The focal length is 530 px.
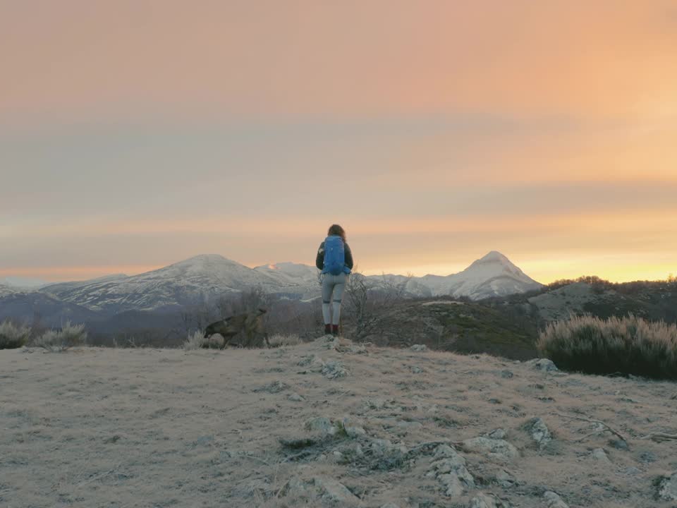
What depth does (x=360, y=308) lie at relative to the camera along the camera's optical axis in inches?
675

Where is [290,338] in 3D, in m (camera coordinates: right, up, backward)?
(-1.14, -2.03, -12.78)

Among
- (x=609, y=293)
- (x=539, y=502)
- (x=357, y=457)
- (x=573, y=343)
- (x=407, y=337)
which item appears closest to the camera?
(x=539, y=502)

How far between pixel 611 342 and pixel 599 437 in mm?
5023

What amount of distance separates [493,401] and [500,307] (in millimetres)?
30683

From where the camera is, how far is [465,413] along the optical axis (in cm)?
599

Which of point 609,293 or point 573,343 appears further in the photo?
point 609,293

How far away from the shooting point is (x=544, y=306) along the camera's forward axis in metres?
36.0

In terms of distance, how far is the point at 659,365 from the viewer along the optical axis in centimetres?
907

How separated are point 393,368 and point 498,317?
867 inches

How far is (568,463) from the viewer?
4.58 metres

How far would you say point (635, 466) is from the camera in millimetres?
4593

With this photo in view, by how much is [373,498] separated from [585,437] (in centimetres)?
259

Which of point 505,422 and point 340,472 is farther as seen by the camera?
point 505,422

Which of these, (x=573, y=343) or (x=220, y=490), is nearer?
(x=220, y=490)

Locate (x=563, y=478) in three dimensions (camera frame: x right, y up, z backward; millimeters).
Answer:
(1795, -1787, -4268)

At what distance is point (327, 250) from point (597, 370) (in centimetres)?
547

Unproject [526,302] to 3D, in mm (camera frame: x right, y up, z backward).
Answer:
(13121, -3401, -37390)

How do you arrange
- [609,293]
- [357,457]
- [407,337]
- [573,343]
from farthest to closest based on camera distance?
[609,293], [407,337], [573,343], [357,457]

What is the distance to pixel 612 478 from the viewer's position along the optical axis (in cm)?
432

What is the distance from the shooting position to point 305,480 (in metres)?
4.09

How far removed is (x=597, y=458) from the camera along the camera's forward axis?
15.4ft

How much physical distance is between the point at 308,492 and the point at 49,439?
10.8 feet
